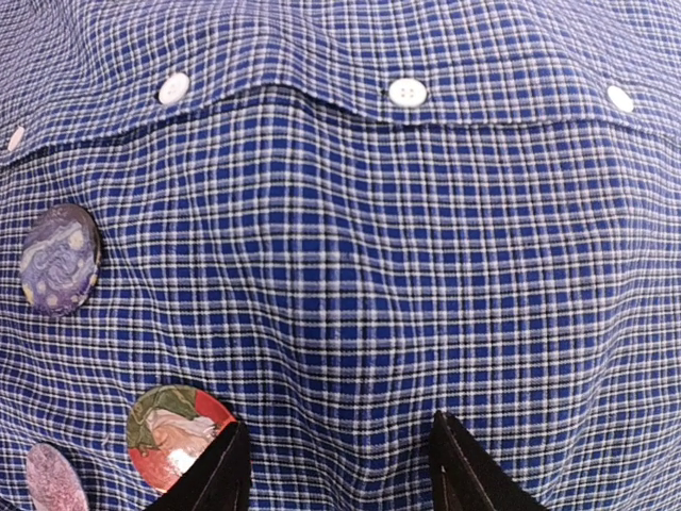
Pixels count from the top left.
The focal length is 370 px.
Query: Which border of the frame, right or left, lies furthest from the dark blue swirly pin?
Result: right
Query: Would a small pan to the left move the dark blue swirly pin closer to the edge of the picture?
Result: no
